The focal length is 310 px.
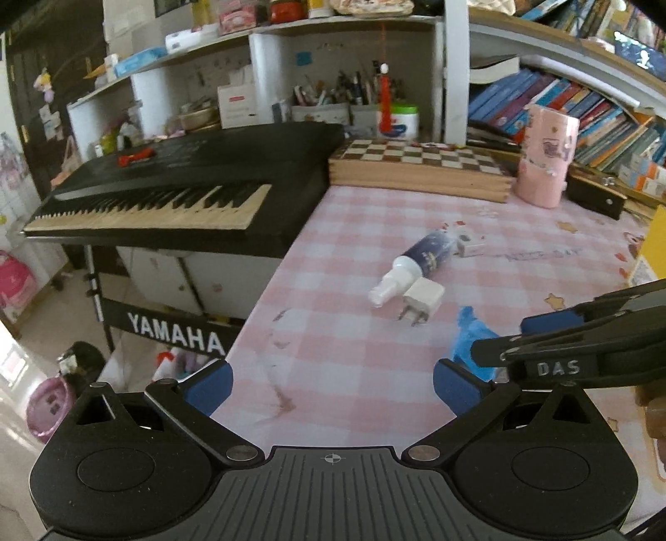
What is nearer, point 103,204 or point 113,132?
point 103,204

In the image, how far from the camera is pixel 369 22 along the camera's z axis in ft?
1.547

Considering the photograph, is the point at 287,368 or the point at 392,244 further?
the point at 392,244

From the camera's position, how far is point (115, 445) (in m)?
0.053

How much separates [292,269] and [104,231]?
41.2cm

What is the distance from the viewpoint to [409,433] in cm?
18.5

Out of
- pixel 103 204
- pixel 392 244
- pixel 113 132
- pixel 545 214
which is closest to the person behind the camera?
pixel 392 244

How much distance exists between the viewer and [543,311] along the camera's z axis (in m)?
0.254

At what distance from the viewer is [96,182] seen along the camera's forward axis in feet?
1.937

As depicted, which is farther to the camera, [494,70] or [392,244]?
[494,70]

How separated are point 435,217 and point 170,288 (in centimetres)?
103.9

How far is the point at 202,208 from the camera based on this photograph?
432mm

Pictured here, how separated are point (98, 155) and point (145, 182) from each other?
0.533 m

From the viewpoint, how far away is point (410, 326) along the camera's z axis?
0.256 m

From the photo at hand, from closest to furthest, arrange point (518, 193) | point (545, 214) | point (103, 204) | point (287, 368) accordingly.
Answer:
point (287, 368)
point (545, 214)
point (518, 193)
point (103, 204)

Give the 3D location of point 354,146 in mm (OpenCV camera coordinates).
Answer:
(33, -246, 507)

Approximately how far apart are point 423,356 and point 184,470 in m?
0.208

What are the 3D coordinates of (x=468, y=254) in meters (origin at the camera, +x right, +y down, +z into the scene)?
(0.147, -0.037, 0.322)

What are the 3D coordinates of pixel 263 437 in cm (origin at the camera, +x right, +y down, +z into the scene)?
(-4.8, 10.1, 18.9)

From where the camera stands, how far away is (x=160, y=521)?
0.118ft

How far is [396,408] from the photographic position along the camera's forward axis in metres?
0.201

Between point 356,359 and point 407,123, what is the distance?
1.760ft

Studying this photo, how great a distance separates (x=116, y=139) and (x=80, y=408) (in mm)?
1110
